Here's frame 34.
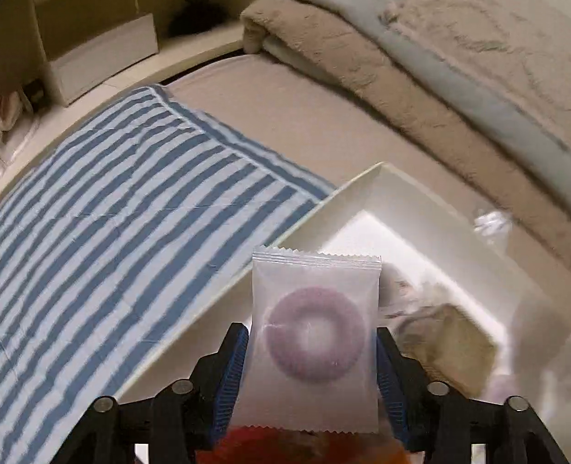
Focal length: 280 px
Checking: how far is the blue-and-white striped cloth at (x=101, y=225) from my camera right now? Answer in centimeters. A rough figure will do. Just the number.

17

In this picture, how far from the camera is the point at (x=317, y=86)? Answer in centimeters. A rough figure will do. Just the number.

31

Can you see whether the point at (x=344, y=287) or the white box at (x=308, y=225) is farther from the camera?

white box at (x=308, y=225)

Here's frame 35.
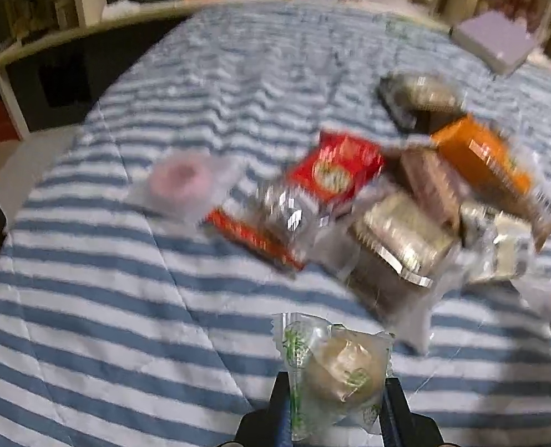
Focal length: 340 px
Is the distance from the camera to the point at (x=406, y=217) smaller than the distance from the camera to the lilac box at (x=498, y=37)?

yep

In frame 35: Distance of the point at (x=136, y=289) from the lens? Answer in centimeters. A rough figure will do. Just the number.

16

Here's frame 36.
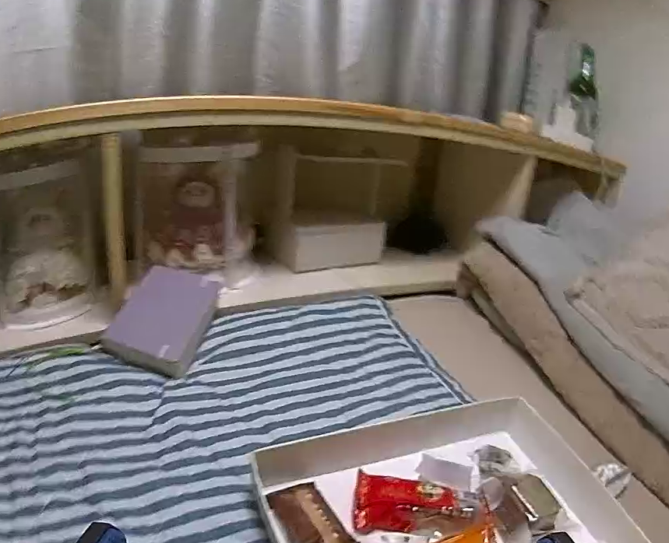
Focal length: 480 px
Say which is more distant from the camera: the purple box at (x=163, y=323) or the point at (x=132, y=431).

purple box at (x=163, y=323)

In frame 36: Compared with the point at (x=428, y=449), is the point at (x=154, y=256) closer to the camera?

nope

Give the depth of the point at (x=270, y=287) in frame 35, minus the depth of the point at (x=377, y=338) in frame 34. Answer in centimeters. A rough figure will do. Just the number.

6

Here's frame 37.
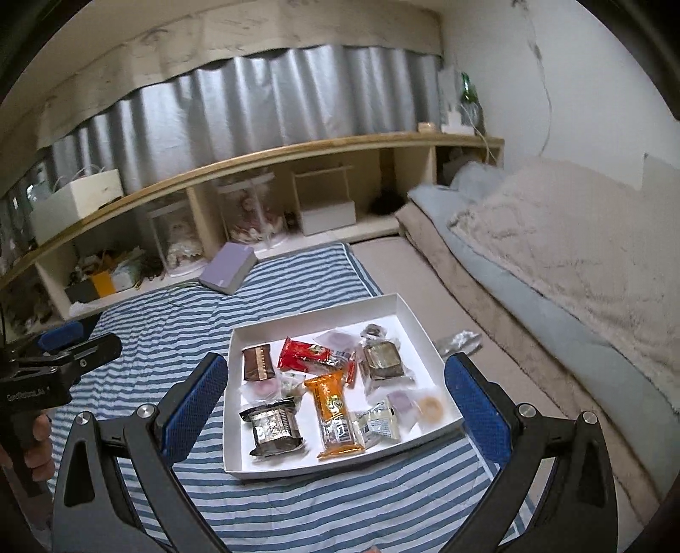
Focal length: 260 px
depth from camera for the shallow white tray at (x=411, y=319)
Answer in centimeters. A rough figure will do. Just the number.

43

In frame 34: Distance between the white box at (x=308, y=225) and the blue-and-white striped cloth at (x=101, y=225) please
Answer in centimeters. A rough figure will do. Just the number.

15

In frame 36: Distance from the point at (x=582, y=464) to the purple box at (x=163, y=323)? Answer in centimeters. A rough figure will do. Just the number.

51

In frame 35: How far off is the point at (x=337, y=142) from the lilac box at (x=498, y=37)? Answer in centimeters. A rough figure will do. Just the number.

32

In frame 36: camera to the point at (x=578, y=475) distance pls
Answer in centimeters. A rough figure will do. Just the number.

45

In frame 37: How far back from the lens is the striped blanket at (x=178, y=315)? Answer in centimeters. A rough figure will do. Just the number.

54

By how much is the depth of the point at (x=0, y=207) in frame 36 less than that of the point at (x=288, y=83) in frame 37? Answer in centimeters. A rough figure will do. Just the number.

21

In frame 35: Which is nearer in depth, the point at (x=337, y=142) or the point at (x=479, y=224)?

point at (x=479, y=224)

